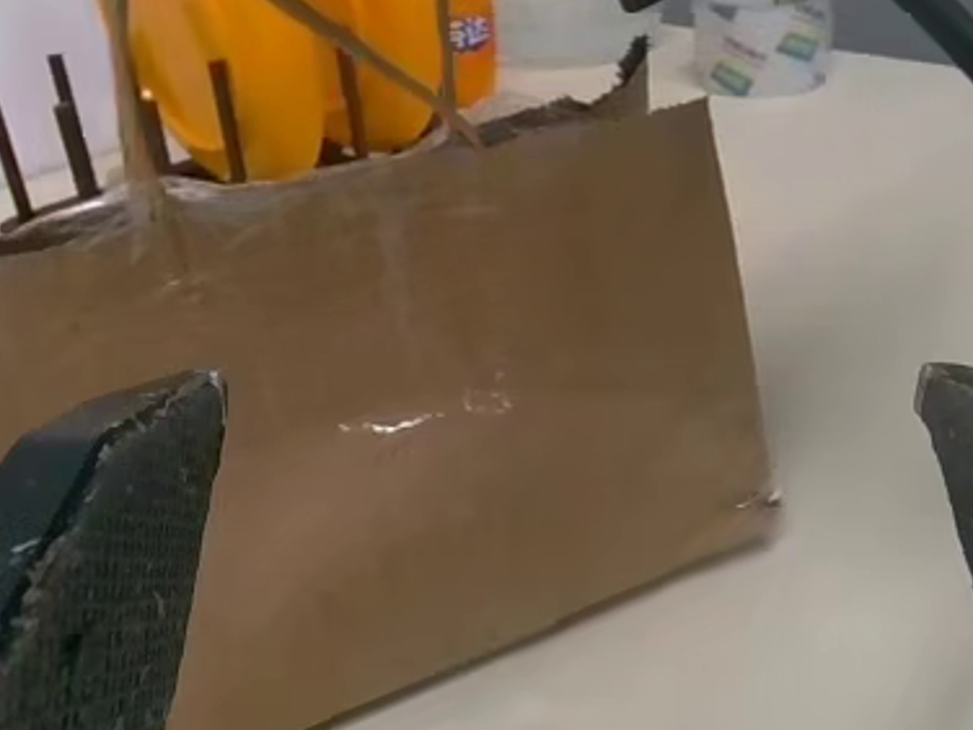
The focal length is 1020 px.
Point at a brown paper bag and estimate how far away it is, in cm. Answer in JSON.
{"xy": [482, 353], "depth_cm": 24.8}
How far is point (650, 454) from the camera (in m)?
0.264
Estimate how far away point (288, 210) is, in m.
0.222
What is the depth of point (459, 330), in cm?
24.4
